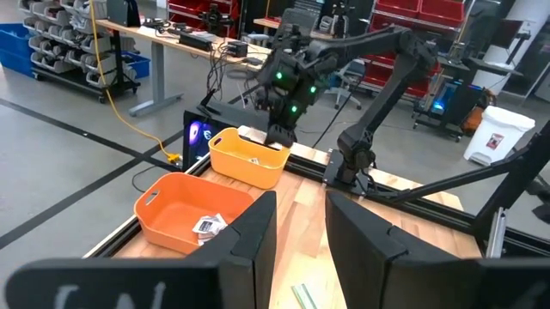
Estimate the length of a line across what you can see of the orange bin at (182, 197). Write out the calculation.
Real span ≈ 16.7 cm
Opposite edges: (146, 237), (217, 183)
Span in the image = √((217 - 146)² + (237 - 183)²) = 89 px
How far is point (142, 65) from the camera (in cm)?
319.1
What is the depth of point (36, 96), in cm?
255.1
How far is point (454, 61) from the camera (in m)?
3.442
